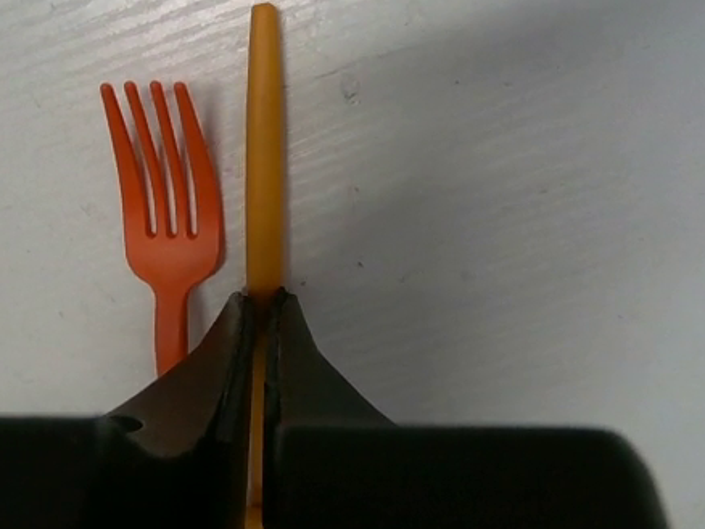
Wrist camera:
Give a pixel on the red-orange fork, and its distance along the optical axis in meters.
(161, 190), 0.14 m
What depth would a depth sensor at the camera report for the spot at pixel (137, 65)? Give it in meters. No need to be exact. Use a full sentence.
By my estimate, the spot at pixel (137, 65) is 0.13 m from the camera.
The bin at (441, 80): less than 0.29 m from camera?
I can't spot any bin.
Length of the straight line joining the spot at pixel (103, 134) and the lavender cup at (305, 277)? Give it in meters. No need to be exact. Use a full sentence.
I can't see the lavender cup here.
How far back from the lens is the spot at pixel (269, 176)? Give it in meters. No need to be exact. Use a full sentence.
From where the picture was taken, the spot at pixel (269, 176) is about 0.13 m away.
What's the depth of the white table at (551, 87) in this frame? Give it in meters. No need to be exact. Use a full sentence.
By my estimate, the white table at (551, 87) is 0.13 m from the camera.
Is distance camera to the thin orange stick smaller than 0.19 m?
Yes
